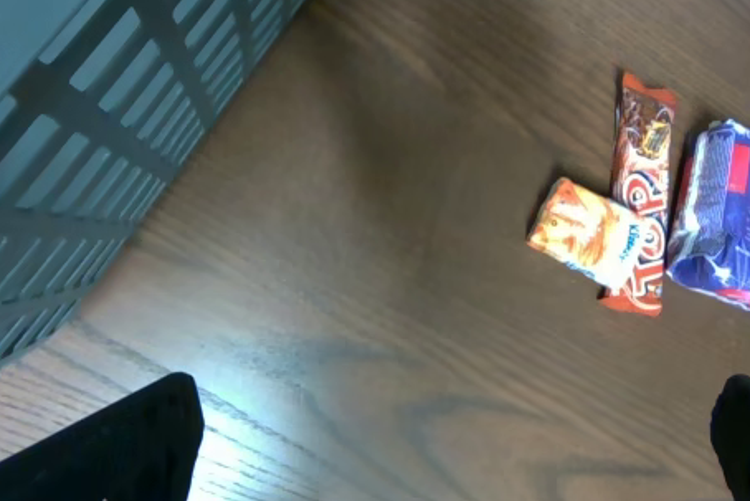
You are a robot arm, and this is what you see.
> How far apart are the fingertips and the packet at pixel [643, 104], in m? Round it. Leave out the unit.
0.36
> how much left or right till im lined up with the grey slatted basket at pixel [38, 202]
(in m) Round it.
0.14 to the left
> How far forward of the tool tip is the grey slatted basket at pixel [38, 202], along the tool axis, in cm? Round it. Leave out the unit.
9
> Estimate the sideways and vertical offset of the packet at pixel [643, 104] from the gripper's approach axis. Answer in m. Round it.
0.14 to the right; 0.03 down
